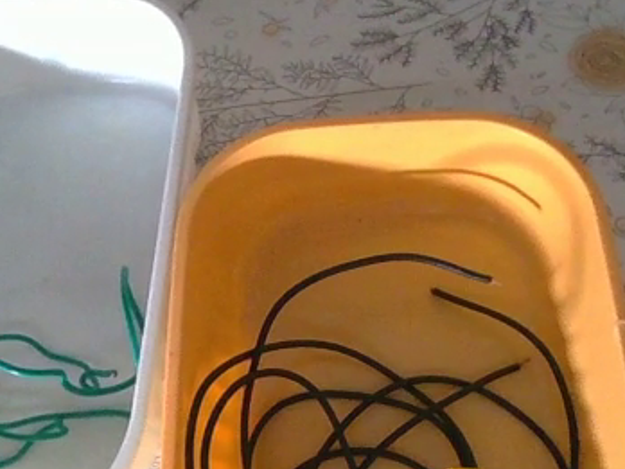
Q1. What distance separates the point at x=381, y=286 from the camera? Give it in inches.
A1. Around 12.7 inches.

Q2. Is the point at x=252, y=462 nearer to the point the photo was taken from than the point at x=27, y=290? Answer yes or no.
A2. Yes

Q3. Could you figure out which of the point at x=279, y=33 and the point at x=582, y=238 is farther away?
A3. The point at x=279, y=33 is the more distant one.

